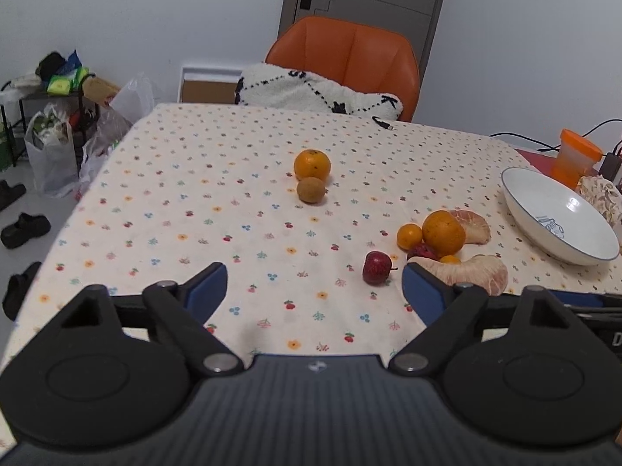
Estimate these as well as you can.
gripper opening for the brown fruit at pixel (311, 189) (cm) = 2.6
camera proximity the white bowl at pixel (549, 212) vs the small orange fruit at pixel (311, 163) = small orange fruit
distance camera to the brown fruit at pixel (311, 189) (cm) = 29.7
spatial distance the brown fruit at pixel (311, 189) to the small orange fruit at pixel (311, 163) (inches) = 1.3
